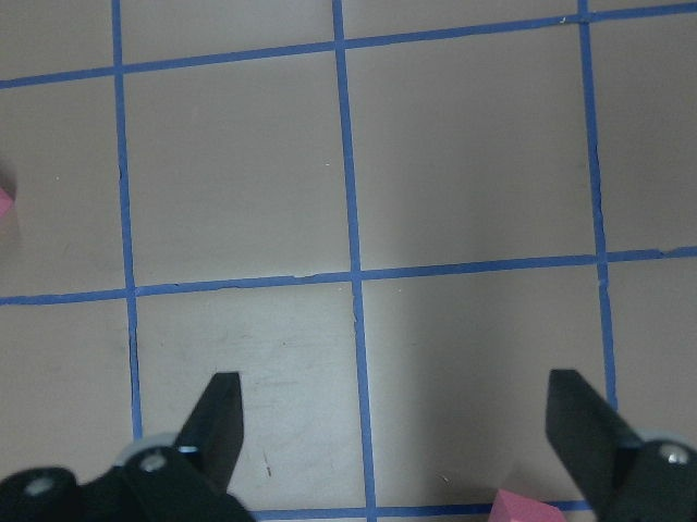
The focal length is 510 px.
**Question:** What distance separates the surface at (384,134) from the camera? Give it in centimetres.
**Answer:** Estimated at 51.4 centimetres.

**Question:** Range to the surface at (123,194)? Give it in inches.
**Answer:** Estimated at 21.1 inches.

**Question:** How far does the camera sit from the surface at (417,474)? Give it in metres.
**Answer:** 0.502 metres from the camera.

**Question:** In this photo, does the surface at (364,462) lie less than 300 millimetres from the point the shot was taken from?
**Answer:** no

